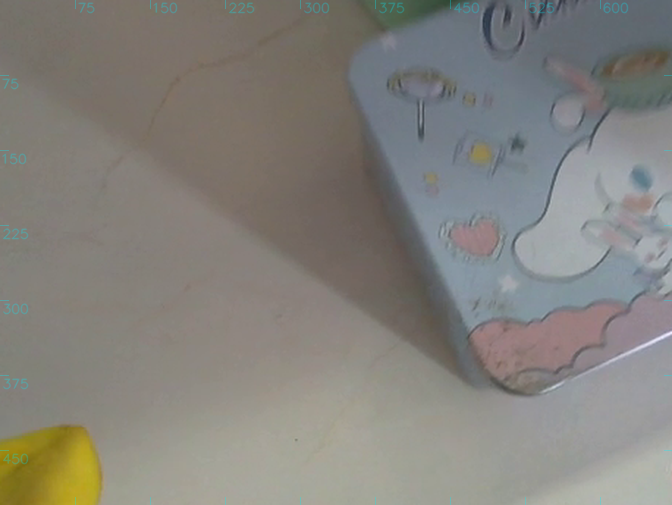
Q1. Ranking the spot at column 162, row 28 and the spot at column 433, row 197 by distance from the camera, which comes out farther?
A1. The spot at column 162, row 28.

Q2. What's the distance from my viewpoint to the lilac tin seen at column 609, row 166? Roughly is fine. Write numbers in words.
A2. One hundred seventy-six millimetres.

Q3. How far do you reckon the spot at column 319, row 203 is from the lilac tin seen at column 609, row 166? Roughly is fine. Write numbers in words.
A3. One hundred twenty-eight millimetres.

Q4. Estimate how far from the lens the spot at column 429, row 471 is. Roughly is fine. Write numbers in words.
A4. Two hundred twenty-nine millimetres.

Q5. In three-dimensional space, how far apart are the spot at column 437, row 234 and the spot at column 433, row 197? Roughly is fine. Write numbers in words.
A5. Twelve millimetres.

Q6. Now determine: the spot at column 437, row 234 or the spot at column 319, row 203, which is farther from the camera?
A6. The spot at column 319, row 203.

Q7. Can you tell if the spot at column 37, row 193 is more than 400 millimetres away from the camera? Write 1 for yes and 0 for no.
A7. 0

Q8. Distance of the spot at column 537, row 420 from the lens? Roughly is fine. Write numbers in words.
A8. Two hundred twenty-nine millimetres.

